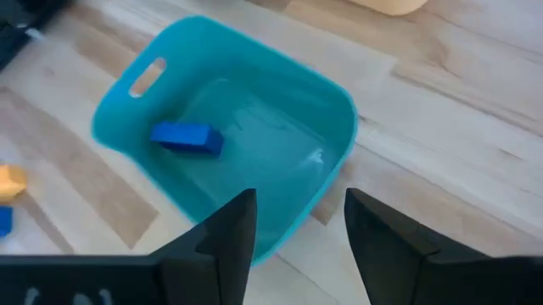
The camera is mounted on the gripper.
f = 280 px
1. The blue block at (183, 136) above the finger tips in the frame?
yes
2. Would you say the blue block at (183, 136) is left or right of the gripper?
left
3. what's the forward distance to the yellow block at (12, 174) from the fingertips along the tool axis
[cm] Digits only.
21.7
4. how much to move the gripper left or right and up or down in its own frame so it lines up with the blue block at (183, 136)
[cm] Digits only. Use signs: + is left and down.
(9.9, 2.3)
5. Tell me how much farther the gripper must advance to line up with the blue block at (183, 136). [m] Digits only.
0.160
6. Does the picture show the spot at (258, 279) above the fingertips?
no
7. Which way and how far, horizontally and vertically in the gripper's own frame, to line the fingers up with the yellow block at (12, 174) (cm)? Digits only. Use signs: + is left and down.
(34.2, 8.9)
